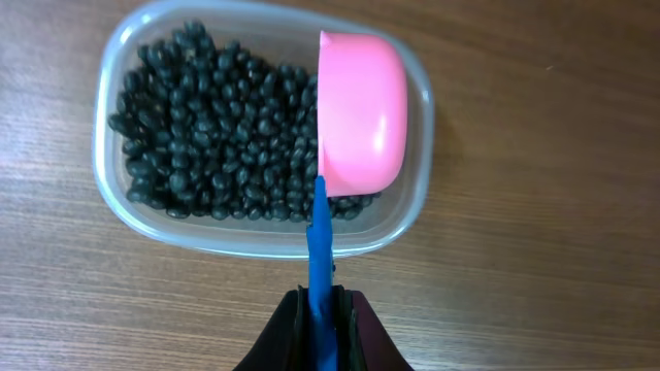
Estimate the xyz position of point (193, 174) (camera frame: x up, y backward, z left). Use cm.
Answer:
(0.5, -15.9, 6.3)

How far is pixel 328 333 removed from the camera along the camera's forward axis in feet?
0.25

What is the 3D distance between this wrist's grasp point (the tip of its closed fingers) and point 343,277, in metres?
0.15

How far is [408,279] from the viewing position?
255 mm

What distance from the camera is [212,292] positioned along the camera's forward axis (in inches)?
8.89

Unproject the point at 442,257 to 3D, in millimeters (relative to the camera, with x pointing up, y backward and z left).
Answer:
(-57, -261, -91)

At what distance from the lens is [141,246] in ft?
0.71

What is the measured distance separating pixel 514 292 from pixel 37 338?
341mm

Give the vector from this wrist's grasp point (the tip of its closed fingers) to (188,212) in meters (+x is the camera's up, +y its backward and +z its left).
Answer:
(0.022, -0.063, 0.065)

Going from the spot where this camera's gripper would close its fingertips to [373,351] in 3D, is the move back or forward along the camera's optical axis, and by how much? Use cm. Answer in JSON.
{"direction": "back", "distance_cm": 3.3}

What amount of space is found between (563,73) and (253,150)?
0.907 feet

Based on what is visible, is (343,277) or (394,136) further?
(343,277)

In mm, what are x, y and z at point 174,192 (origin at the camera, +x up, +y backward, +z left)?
(-4, -156, 71)

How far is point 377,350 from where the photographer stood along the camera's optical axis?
2.43 inches

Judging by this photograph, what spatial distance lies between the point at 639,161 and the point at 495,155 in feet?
0.50

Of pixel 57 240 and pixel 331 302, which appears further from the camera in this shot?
pixel 57 240

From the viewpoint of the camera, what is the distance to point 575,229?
28.7cm

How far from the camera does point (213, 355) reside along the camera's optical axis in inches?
8.91

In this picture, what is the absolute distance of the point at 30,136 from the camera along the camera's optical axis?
203 mm

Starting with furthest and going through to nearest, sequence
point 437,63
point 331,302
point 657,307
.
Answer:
point 657,307 > point 437,63 > point 331,302

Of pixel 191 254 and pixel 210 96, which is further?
pixel 191 254

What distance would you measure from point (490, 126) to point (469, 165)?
0.121 ft

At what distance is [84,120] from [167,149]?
0.324 ft

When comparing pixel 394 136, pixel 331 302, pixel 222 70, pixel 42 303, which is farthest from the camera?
pixel 42 303

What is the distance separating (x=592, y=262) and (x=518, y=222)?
0.09 meters

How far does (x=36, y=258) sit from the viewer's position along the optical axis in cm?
20.4

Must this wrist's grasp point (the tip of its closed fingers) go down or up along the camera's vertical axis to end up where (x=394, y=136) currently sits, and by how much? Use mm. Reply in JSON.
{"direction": "up", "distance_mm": 53}
